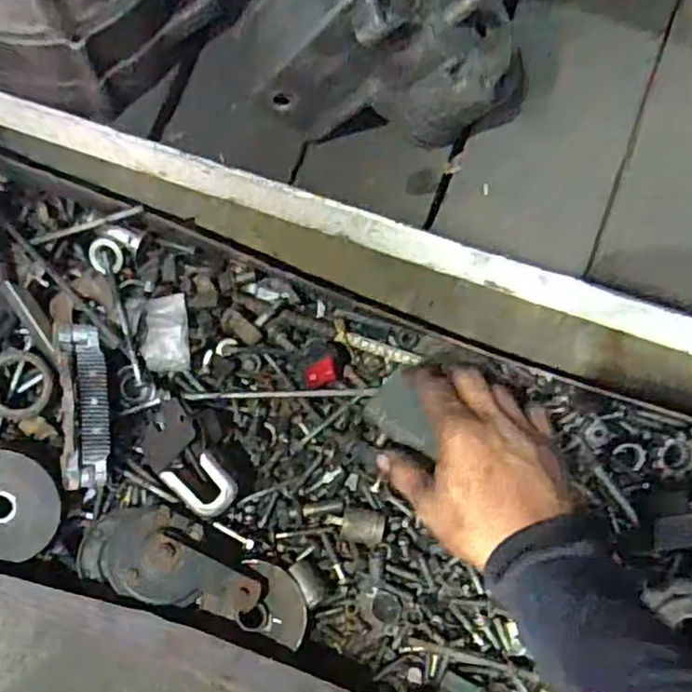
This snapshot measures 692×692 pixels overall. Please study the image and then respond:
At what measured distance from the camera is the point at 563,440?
0.516m

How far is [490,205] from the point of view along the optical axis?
17.78 inches

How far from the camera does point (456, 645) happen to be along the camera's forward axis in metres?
0.456

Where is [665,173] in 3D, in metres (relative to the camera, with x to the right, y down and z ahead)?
(0.191, -0.096, 0.469)

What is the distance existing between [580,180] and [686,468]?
0.218m

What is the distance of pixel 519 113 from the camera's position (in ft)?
1.542

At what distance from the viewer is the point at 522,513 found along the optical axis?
381mm

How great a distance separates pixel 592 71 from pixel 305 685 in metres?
0.433

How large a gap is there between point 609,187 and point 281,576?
0.322 meters

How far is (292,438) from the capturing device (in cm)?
50.5

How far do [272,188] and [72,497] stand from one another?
25.9 cm

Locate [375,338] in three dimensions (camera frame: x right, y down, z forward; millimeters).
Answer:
(19, 2, 539)

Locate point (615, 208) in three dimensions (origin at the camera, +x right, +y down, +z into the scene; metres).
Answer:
(0.159, -0.075, 0.457)

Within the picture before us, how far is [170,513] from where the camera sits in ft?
1.465

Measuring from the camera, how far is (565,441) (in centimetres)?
51.5

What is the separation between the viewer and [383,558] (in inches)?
18.40
